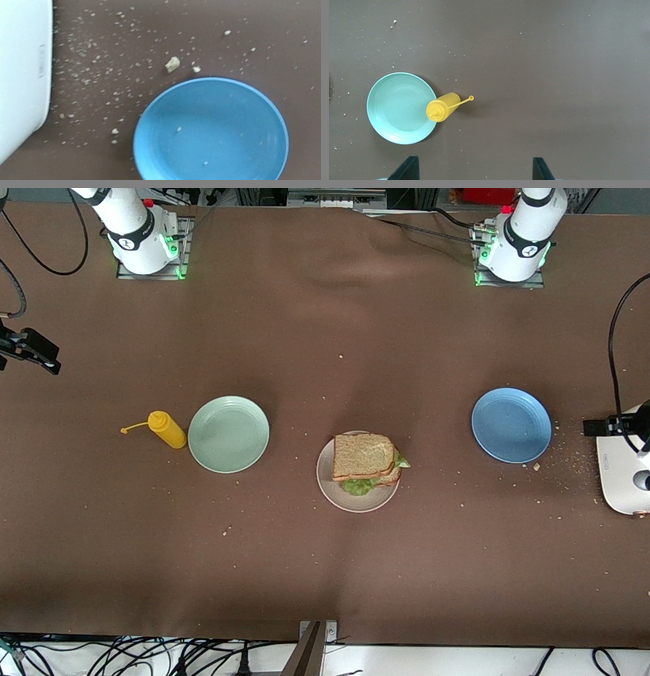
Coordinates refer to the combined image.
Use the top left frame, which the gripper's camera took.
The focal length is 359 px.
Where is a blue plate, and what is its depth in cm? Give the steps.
Position in the image: (212, 143)
Opposite edges: (133, 145), (288, 145)
Size in the image = 288 − 133 = 155 px
True size ≈ 19.6 cm
Depth = focal length × true size ÷ size in the image = 359 × 19.6 ÷ 155 = 45.4 cm
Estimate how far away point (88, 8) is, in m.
0.415
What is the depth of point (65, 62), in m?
0.446
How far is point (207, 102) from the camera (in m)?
0.447
